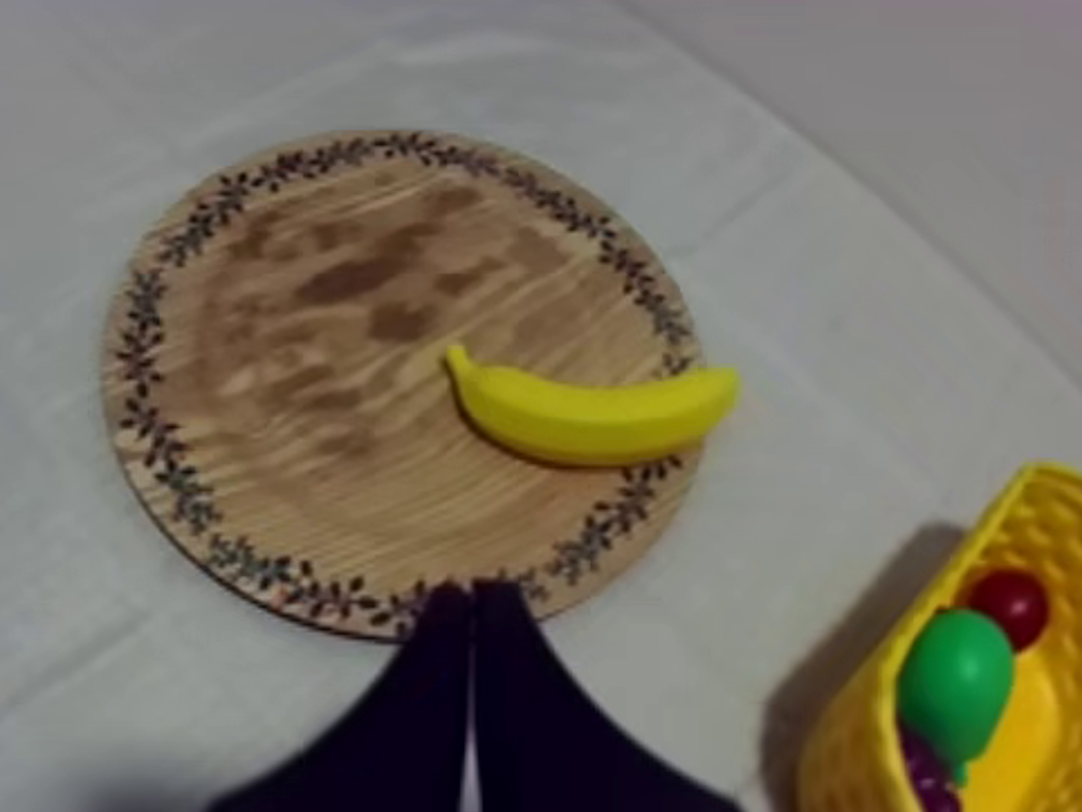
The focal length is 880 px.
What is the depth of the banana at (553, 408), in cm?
41.0
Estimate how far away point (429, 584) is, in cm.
36.3
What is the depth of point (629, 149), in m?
0.544
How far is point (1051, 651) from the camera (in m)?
0.408
